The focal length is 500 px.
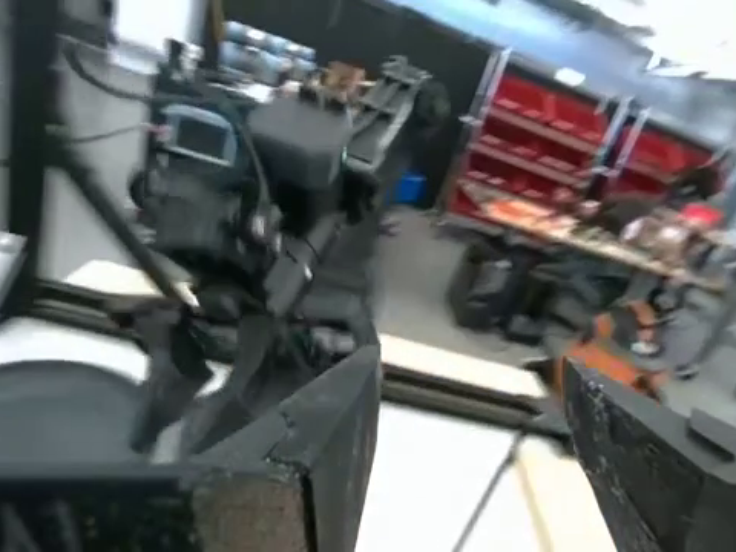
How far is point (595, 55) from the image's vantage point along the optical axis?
12.822 ft

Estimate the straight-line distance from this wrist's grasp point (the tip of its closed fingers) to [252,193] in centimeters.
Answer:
19.4

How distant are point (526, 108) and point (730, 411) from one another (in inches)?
93.39

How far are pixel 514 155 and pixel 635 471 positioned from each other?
378.1 cm

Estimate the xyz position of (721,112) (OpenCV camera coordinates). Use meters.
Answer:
(2.948, -1.365, 3.839)

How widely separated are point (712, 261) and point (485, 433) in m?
3.466

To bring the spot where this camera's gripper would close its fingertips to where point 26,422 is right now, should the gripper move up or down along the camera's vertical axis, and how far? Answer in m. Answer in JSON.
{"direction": "down", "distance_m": 0.110}

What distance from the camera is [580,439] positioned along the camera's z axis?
0.091 metres

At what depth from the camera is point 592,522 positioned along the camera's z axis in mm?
350

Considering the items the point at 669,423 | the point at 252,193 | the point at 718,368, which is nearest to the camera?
the point at 669,423

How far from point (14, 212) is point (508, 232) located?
2705mm

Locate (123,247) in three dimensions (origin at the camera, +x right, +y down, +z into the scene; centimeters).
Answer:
(-26.7, -3.1, 57.2)

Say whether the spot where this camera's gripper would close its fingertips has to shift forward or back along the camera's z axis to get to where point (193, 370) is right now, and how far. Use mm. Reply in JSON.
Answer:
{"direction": "forward", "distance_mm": 206}

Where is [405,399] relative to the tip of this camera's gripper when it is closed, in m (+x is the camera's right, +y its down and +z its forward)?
(0.030, 0.145, 0.550)

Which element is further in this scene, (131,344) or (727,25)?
(727,25)

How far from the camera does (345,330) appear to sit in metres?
0.291

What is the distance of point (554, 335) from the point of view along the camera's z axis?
9.855 feet

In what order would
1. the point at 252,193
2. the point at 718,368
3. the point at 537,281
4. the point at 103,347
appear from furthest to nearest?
the point at 718,368
the point at 537,281
the point at 103,347
the point at 252,193

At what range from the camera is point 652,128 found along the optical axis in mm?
3565

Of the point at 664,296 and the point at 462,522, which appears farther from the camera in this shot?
the point at 664,296

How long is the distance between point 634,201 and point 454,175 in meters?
1.280

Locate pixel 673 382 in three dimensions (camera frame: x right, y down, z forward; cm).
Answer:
(184.8, 64.4, 281.1)

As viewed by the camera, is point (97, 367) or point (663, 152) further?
point (663, 152)

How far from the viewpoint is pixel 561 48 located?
3.910 m

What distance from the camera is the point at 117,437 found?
474mm

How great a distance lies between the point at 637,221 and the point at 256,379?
11.402 feet

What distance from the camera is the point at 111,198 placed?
55.6 cm
